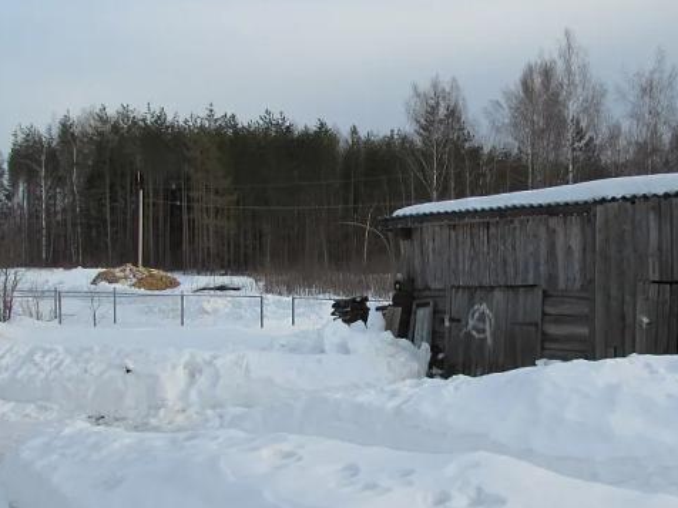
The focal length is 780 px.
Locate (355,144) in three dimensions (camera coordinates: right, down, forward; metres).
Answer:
(1.27, -8.30, 59.60)

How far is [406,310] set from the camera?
17576mm

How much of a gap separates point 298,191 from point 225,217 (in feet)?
17.8

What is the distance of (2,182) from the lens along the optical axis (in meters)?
74.1

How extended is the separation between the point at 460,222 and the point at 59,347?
354 inches

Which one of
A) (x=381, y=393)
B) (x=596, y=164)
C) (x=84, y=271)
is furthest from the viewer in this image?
(x=84, y=271)

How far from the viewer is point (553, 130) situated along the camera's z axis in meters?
39.6

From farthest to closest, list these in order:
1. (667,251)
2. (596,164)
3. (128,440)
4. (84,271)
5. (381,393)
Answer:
(84,271) > (596,164) > (667,251) > (381,393) > (128,440)

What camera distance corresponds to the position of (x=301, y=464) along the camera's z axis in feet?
18.5

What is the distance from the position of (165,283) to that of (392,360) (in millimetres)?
27357

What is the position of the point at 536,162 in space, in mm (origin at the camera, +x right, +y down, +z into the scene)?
(10122, -4678, 39823)

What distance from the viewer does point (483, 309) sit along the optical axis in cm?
1601

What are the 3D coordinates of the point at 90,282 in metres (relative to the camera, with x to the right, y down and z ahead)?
(-13.30, 1.54, 42.95)

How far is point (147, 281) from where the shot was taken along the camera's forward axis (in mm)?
41095

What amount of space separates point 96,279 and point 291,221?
16863 mm

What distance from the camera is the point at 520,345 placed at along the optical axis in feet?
49.9

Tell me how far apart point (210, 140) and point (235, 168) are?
2695 millimetres

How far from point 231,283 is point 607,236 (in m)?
31.2

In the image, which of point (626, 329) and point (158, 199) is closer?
point (626, 329)

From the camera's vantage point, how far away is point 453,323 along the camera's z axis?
653 inches

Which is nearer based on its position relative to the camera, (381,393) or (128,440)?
(128,440)

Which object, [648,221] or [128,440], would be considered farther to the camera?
[648,221]

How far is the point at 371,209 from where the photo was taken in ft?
170
